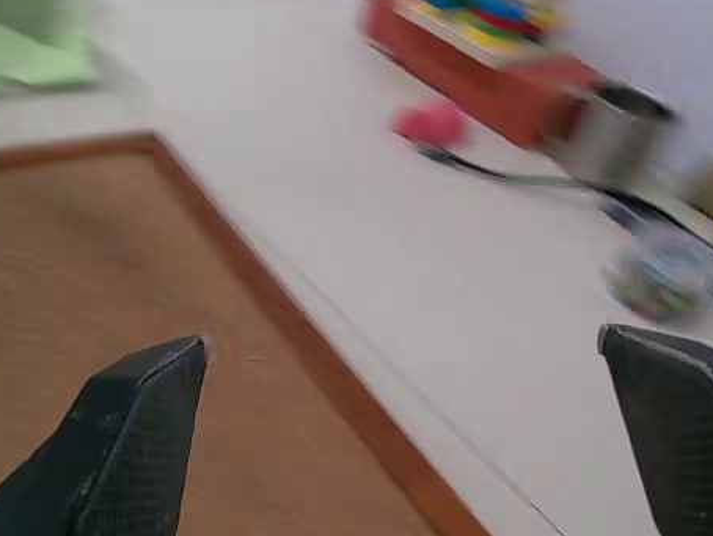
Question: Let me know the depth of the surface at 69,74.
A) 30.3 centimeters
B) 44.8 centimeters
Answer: B

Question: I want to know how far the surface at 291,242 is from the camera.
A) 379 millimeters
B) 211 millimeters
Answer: A

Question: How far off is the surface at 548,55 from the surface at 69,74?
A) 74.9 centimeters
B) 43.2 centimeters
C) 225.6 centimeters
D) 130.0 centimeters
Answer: B

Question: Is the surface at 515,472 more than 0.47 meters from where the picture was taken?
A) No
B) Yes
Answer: A

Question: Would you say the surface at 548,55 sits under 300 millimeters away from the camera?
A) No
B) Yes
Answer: A

